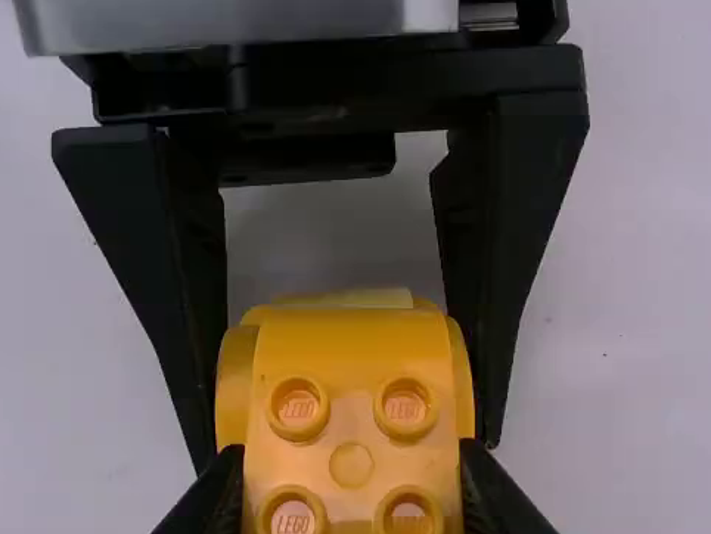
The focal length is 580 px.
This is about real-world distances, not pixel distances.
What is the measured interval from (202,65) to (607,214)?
0.14m

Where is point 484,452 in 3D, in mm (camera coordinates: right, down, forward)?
(19, 27, 86)

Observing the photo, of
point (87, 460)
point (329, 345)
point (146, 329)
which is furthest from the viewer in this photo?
point (87, 460)

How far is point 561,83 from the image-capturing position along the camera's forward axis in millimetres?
103

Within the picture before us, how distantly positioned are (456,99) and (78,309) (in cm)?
12.8

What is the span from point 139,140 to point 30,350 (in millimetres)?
95

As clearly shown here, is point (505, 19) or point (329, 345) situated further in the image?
point (505, 19)

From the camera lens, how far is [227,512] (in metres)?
0.07

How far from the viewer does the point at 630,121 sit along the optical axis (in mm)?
212

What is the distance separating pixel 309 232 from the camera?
0.610ft

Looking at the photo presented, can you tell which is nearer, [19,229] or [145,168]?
[145,168]

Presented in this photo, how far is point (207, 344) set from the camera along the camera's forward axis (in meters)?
0.12

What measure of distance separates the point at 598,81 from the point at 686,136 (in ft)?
0.13

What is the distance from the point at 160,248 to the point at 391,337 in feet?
0.16

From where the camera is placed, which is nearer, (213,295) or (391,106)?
(391,106)

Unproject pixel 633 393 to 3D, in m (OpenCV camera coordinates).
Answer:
(0.075, 0.034, 0.156)

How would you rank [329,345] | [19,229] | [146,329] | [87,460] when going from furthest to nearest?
[19,229] > [87,460] > [146,329] > [329,345]

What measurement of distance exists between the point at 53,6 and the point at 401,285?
0.13m

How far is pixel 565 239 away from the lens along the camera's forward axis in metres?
0.18

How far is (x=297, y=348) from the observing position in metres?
0.09

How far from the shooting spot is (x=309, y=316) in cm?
10.0

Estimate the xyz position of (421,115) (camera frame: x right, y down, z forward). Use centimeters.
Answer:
(1.3, -3.0, 11.4)

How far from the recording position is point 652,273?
0.18m
